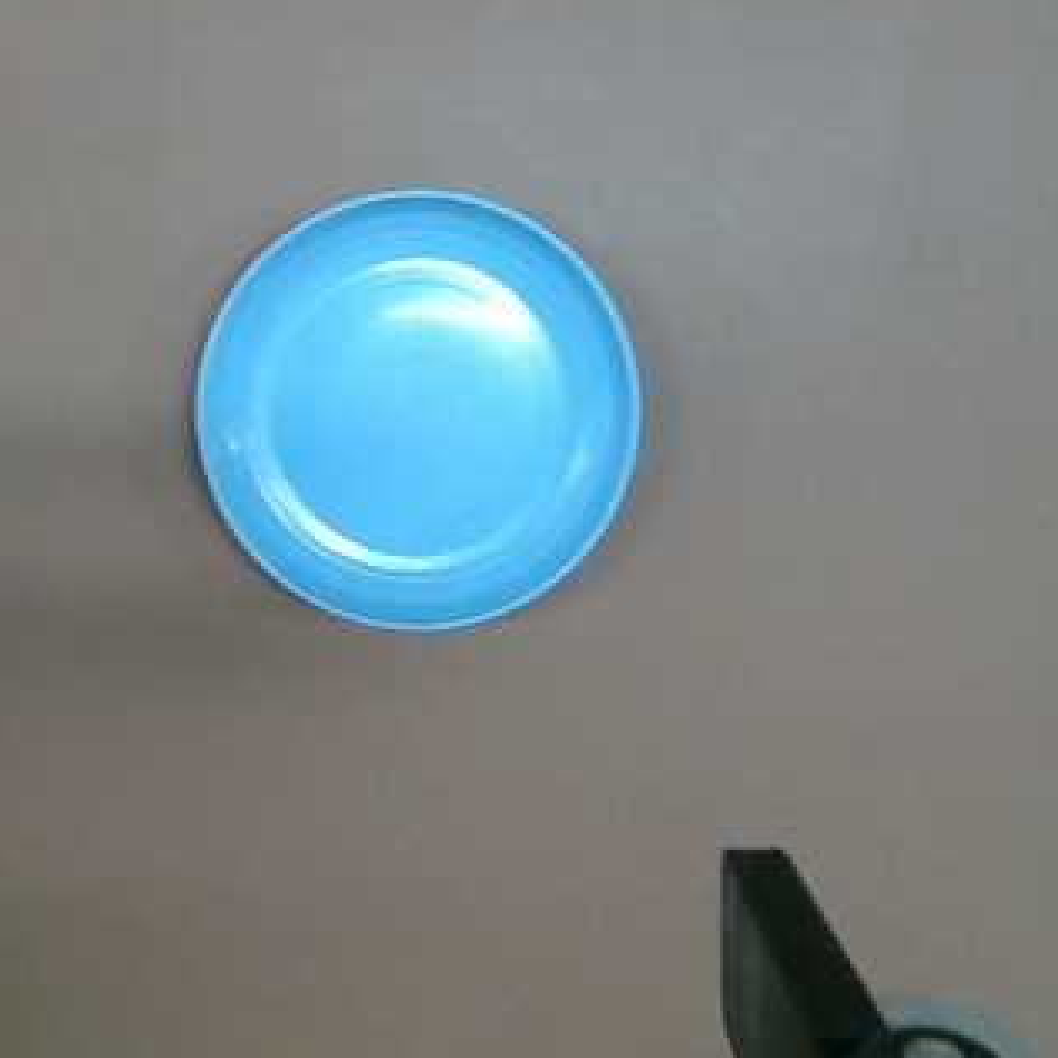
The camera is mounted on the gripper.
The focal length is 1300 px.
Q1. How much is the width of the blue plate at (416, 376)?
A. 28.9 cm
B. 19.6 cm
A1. B

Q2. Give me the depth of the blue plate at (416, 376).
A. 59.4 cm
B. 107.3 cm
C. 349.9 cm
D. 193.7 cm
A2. A

